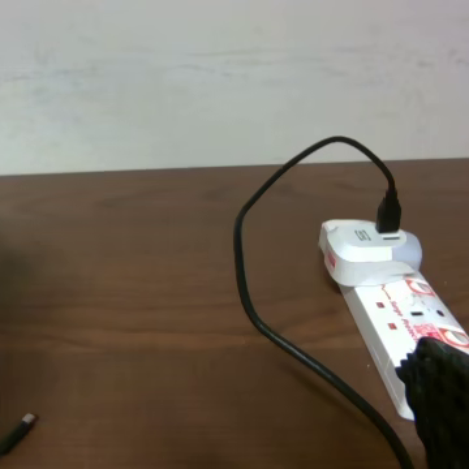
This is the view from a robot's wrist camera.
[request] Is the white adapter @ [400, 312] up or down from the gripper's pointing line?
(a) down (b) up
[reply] a
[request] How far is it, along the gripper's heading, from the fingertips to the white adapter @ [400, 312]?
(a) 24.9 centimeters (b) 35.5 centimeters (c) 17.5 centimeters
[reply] c
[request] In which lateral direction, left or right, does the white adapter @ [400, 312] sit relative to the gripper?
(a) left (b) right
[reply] b
